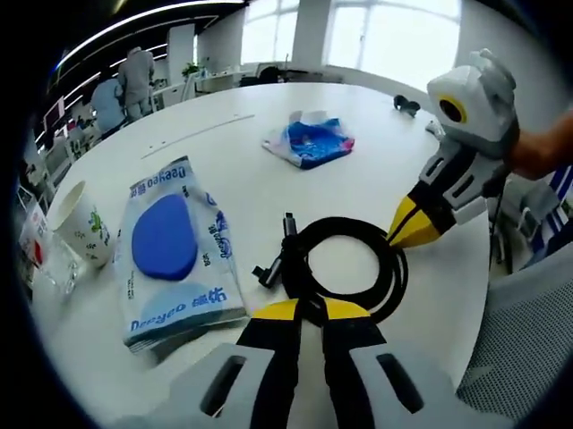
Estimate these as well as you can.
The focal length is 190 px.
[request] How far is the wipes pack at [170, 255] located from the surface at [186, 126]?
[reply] Straight line: 40.8 centimetres.
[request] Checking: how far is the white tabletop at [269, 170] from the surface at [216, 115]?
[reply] 34.6 centimetres or so.
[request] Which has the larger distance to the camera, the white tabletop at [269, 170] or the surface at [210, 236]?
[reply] The white tabletop at [269, 170], I'd say.
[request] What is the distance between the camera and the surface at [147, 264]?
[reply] It's 12.4 centimetres away.
